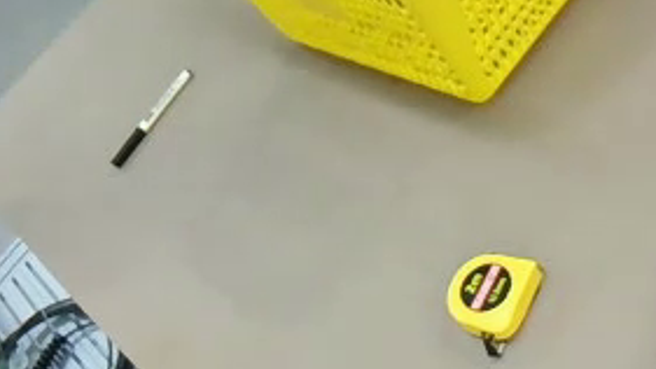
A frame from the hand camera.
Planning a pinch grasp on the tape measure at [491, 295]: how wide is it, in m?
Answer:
about 0.058 m
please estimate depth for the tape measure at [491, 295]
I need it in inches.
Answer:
about 22.9 in
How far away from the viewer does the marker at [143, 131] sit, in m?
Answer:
about 0.995 m
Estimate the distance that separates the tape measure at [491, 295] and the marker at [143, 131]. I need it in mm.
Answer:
about 574 mm
